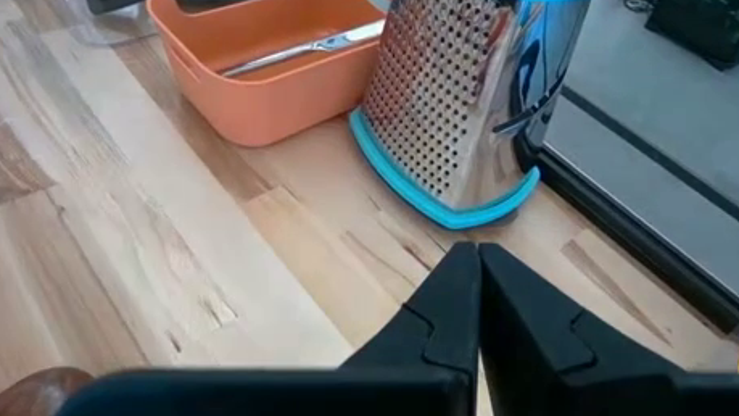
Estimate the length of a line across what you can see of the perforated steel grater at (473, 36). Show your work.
Real size ≈ 12.6 cm
Edge pixels: (390, 12), (568, 65)
Size in pixels = √((568 - 390)² + (65 - 12)²) = 186 px
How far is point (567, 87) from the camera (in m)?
2.188
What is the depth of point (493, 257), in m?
0.094
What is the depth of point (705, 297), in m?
0.400
